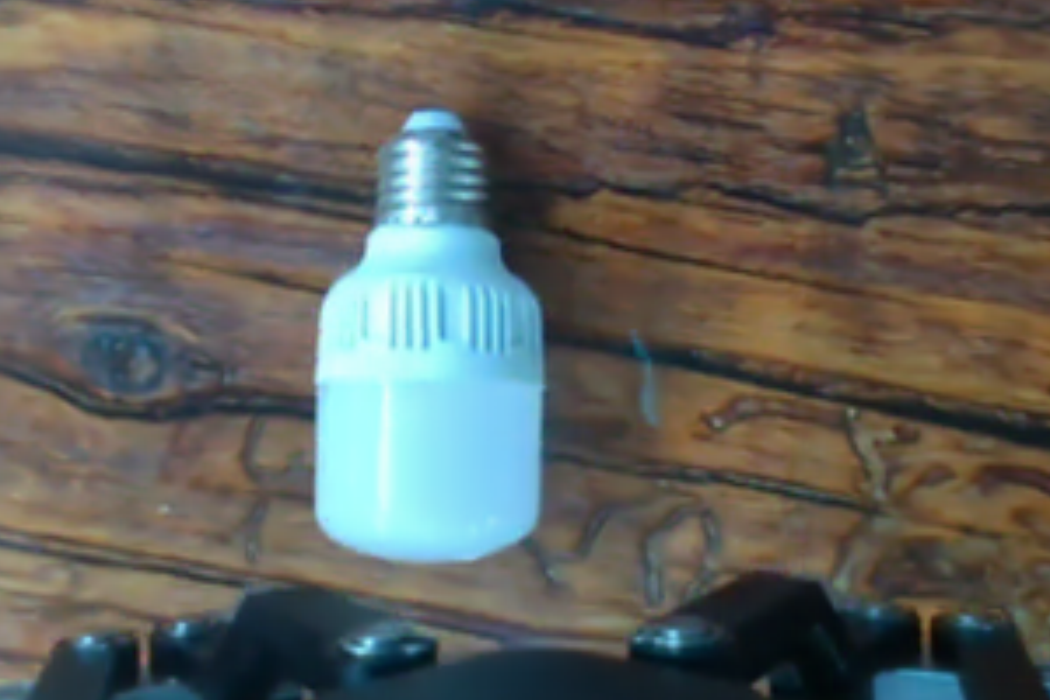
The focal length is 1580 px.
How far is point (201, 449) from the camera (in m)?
0.38
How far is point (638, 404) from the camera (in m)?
0.37
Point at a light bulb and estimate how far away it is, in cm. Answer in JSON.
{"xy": [432, 320], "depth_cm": 32.9}
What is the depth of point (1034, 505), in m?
0.37
